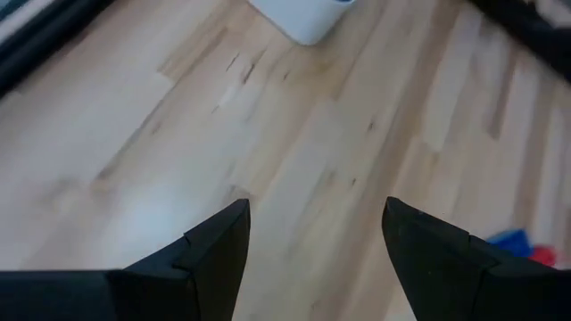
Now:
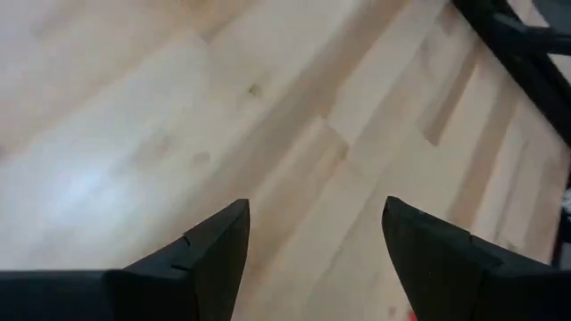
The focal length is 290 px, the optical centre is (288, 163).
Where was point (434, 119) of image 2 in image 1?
[492, 118]
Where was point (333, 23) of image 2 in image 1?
[407, 62]
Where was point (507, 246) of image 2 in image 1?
[568, 209]
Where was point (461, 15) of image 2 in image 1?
[497, 22]
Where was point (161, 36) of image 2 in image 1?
[309, 103]
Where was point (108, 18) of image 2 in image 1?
[279, 99]
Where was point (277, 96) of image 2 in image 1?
[385, 128]
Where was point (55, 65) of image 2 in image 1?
[262, 139]
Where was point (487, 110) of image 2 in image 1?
[532, 100]
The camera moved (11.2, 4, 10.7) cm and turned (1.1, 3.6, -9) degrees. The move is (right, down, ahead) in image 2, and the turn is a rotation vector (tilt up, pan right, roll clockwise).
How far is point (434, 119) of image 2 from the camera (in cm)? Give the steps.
Same point in image 1: (492, 118)
Lens distortion: small
With the camera's turn undone = (492, 118) rotated by (-1.1, -3.6, 9) degrees = (469, 155)
Parallax in y = 155 − 119 = 36 px
Pixels from centre = 155 − 163 = -8 px
Depth = (focal length × move down − pixels from centre × move ahead) ÷ parallax = (290 × 4 − (-8) × 10.7) ÷ 36 = (1160 − (-85.6)) ÷ 36 = 1245.6 ÷ 36 = 34.6 cm
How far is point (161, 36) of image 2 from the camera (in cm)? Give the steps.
Same point in image 1: (309, 103)
Lens distortion: small
With the camera's turn undone = (309, 103) rotated by (-1.1, -3.6, 9) degrees = (299, 112)
Parallax in x = 299 − 161 = 138 px
Pixels from centre = 299 − 288 = 11 px
Depth = (focal length × move right − pixels from centre × move ahead) ÷ parallax = (290 × 11.2 − 11 × 10.7) ÷ 138 = (3248 − 117.7) ÷ 138 = 3130.3 ÷ 138 = 22.7 cm
